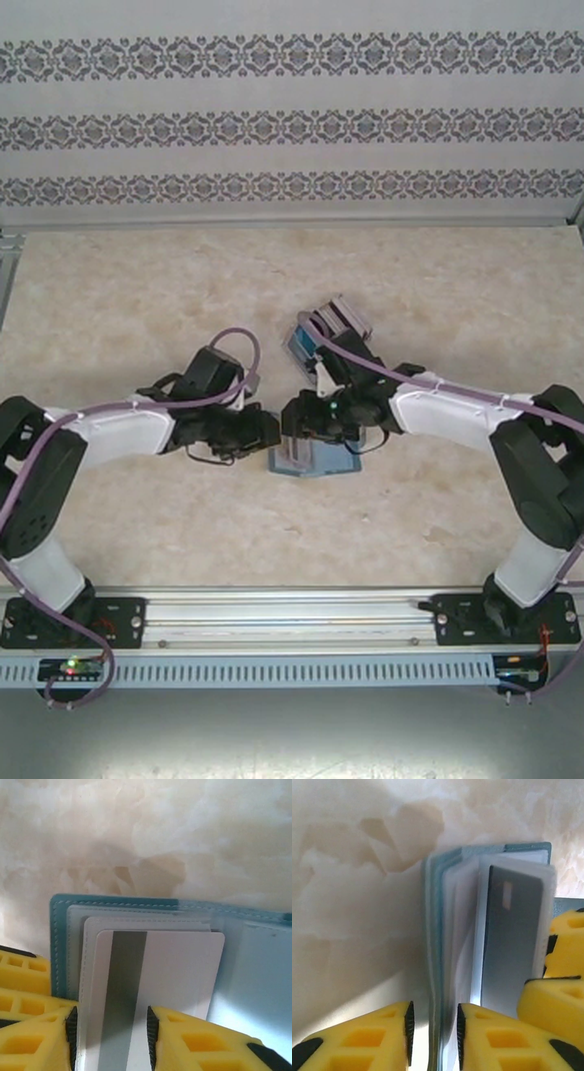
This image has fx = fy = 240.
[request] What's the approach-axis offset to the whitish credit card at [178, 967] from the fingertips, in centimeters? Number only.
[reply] 1.2
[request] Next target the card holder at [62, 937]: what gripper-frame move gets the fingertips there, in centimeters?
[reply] left: 2.2, up: 2.2, forward: 2.5
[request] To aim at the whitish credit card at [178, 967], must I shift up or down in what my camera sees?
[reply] up
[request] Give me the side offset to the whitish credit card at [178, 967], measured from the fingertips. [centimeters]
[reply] right: 2.7
